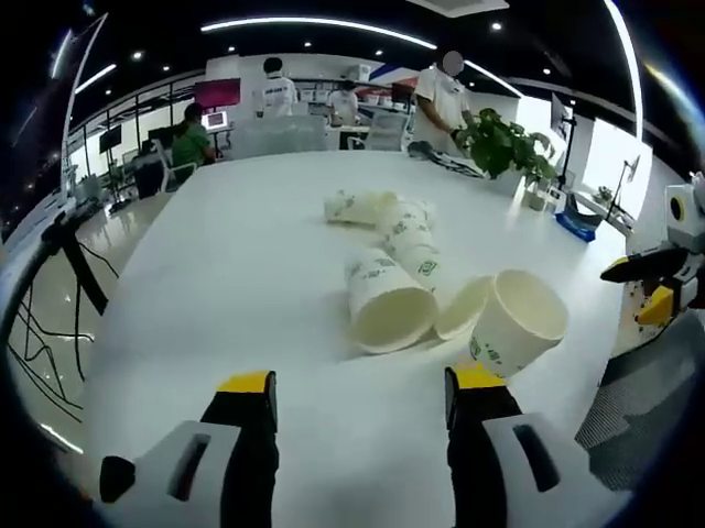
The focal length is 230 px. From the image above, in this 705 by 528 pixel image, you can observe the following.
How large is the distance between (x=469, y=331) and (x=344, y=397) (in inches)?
5.81

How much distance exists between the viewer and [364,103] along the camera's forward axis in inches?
181.20

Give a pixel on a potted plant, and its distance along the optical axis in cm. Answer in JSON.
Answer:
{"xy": [501, 143], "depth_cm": 58.1}

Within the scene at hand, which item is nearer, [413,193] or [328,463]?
[328,463]

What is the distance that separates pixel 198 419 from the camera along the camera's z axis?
122mm

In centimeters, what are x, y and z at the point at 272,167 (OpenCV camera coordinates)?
(-29.2, -33.0, 71.2)

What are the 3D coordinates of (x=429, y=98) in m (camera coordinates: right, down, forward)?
(0.490, -1.150, 1.266)

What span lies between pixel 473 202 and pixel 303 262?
0.504 meters

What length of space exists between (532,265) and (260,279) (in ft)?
1.463

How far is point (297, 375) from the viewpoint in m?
0.174

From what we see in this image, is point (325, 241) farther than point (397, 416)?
Yes

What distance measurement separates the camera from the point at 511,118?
163.63 inches

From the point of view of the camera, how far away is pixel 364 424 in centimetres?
14.5

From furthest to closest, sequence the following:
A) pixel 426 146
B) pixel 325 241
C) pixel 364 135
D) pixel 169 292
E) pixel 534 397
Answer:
pixel 364 135 > pixel 426 146 > pixel 325 241 > pixel 169 292 > pixel 534 397

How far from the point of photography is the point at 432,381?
0.582ft

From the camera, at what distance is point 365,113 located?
4669 millimetres

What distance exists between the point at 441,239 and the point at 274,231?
27.9cm

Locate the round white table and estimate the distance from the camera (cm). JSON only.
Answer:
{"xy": [220, 252], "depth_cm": 30.4}

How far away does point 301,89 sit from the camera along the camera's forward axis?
12.443 ft
